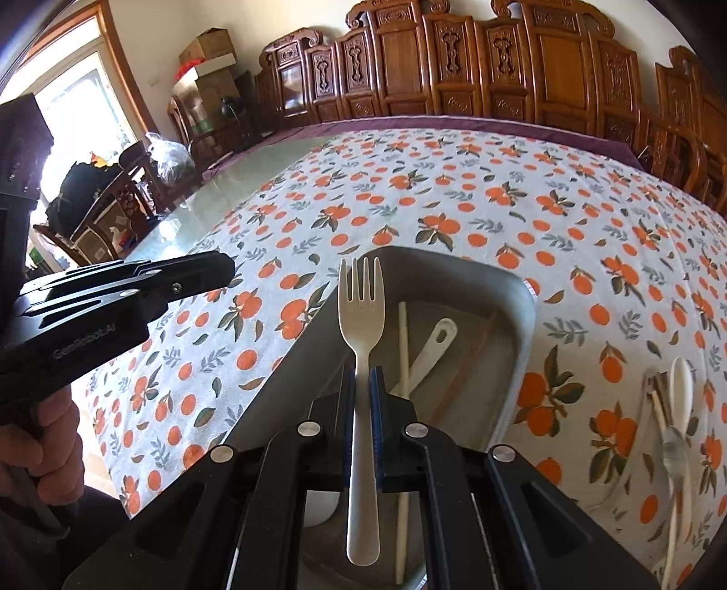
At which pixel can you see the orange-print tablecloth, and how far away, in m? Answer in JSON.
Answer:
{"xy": [500, 194], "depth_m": 0.296}

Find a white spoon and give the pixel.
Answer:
(682, 381)

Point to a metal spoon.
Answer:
[674, 446]

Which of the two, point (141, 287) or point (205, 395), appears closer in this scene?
point (141, 287)

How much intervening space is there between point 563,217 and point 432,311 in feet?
0.686

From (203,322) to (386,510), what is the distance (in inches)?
10.31

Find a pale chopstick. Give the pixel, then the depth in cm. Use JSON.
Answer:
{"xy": [402, 344], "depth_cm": 19.4}

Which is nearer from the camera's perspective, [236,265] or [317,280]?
[317,280]

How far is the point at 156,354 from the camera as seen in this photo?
266mm

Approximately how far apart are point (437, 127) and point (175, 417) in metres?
1.070

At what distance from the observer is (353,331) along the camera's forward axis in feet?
0.471

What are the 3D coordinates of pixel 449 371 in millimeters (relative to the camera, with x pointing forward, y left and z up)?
(179, -59, -44)

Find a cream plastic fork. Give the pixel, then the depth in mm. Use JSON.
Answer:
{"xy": [361, 312], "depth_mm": 147}

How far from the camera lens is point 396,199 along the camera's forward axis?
1.100 feet

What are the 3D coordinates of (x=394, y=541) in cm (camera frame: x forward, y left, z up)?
(11.8, -1.9, -13.5)

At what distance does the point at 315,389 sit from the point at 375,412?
0.103 meters

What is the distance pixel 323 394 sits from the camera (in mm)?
191

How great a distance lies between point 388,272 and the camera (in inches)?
7.95

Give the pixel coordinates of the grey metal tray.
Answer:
(522, 327)

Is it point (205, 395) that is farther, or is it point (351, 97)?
point (351, 97)

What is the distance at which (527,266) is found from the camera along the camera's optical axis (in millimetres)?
219

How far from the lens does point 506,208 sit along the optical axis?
0.276m

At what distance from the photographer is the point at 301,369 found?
166 millimetres
